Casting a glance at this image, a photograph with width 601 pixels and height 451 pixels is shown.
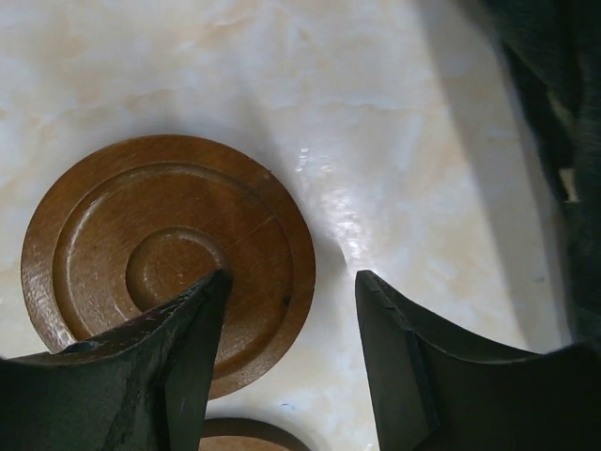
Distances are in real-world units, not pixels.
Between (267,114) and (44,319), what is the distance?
0.113 m

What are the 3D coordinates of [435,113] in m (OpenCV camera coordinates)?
(0.058, -0.050, 0.158)

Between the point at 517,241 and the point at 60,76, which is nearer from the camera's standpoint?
the point at 60,76

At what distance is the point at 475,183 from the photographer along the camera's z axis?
16.7 centimetres

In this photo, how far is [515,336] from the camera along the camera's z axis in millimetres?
187

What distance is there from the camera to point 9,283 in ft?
0.463

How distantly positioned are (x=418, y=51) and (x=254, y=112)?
0.238 feet

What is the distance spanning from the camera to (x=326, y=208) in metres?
0.157

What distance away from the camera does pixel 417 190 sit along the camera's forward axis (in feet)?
0.534

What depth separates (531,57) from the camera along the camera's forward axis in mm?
134

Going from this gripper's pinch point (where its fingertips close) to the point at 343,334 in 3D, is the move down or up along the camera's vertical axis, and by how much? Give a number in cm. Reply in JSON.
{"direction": "down", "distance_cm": 2.9}

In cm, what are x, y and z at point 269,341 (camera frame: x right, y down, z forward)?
(-1.3, 4.7, 15.4)

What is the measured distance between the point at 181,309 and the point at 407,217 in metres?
0.107

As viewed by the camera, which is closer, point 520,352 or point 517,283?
point 520,352

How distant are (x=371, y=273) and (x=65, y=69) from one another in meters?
0.134

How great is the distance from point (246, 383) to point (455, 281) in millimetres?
107

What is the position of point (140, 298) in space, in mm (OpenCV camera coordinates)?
(-62, 27, 143)

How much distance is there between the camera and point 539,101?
0.154 m

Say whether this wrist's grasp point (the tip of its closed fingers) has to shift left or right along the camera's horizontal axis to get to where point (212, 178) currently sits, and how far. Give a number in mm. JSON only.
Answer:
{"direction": "left", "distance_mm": 29}

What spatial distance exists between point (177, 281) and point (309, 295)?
54 mm

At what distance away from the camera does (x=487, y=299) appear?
0.590ft

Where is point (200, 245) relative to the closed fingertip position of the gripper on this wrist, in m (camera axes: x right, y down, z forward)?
(-0.035, -0.013, -0.006)

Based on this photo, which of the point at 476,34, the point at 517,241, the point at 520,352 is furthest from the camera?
the point at 517,241

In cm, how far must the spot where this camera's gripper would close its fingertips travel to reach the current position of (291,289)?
0.6

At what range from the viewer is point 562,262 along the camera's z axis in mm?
183

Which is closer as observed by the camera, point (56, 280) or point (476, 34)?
point (56, 280)

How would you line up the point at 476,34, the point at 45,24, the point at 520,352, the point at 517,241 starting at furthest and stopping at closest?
the point at 517,241 → the point at 476,34 → the point at 45,24 → the point at 520,352
